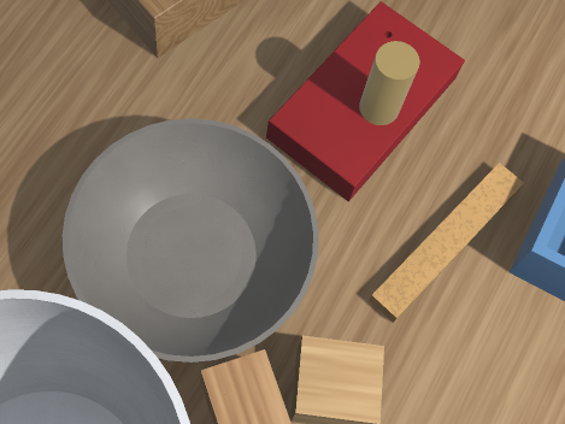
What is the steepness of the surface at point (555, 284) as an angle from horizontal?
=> 90 deg
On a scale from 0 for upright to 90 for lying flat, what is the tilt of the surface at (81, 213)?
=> 27 deg
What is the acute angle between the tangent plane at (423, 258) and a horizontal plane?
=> 0 deg
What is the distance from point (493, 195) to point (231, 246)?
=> 15 cm
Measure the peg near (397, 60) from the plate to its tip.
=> 6 cm
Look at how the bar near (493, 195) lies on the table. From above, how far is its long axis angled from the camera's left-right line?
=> 47 deg
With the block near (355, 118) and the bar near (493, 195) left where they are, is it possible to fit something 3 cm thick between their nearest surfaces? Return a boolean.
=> True
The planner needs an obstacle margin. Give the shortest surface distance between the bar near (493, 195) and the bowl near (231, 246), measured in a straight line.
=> 4 cm
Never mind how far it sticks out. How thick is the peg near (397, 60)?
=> 2 cm
